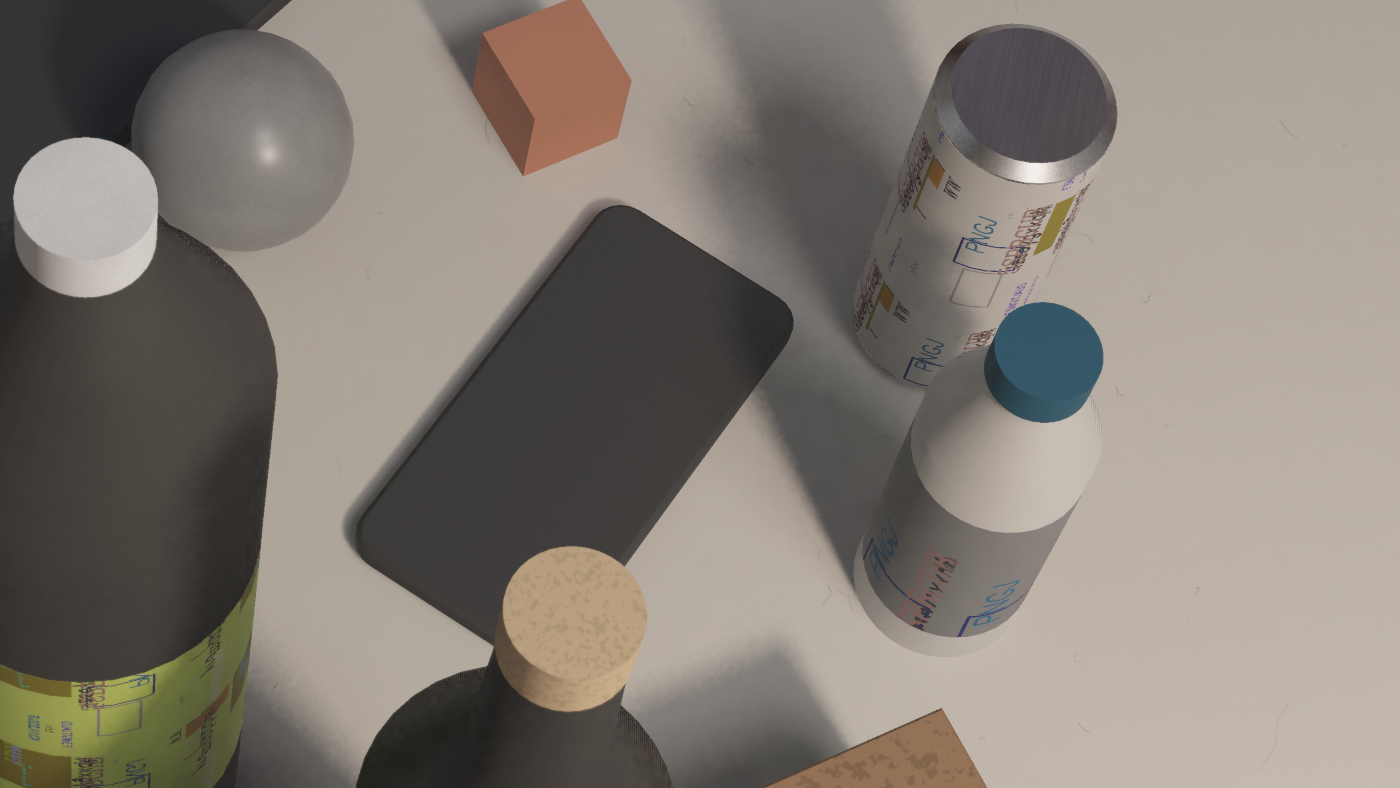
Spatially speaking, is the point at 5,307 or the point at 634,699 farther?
the point at 634,699

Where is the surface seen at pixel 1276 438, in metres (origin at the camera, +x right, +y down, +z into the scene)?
(0.181, 0.014, 1.156)

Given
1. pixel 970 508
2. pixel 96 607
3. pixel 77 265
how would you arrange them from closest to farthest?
pixel 77 265 → pixel 96 607 → pixel 970 508

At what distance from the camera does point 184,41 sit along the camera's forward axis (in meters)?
1.15

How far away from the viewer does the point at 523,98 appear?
3.714ft

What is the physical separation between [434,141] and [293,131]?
8.5 centimetres

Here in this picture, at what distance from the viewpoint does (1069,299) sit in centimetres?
116.8

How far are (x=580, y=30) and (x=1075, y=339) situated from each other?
0.756 ft

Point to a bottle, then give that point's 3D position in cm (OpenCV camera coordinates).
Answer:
[983,484], at (7.8, 2.5, 101.1)

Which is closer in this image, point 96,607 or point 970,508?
point 96,607

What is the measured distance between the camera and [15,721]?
0.92 m

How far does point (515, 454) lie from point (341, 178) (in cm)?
9.8

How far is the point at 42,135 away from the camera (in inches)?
44.52

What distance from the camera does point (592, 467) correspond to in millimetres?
1106

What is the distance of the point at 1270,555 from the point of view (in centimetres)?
113.6

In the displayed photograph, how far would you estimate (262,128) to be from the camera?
1079mm

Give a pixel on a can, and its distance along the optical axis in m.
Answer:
[982, 196], 1.042 m

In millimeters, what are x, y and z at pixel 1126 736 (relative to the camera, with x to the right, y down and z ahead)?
(127, 102, 1100)

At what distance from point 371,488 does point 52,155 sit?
33.3 centimetres
